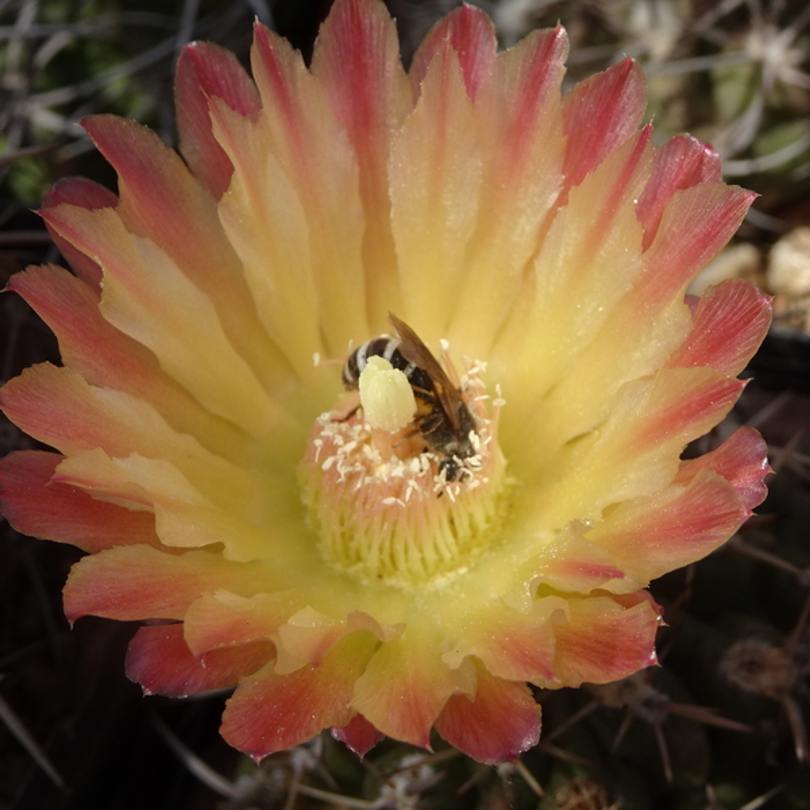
Width across the flower center at x=404, y=479, please. [millimeters] Format: JSON
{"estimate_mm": 14}
The flower center at x=404, y=479 and the bee wing at x=429, y=369: distance (millimeters)? Format: JSON
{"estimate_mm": 9}
